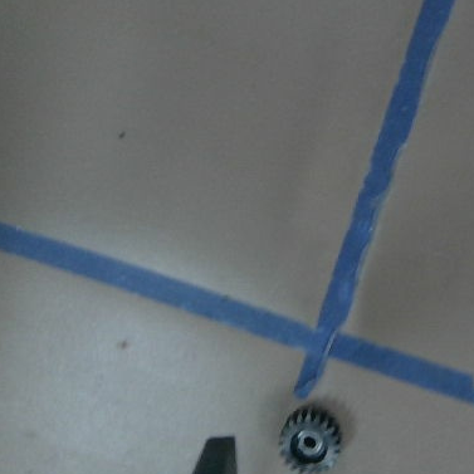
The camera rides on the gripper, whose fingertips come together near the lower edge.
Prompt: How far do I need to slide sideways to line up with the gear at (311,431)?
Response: Left 1.6 cm

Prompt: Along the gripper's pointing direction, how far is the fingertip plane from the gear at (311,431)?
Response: 5.7 cm

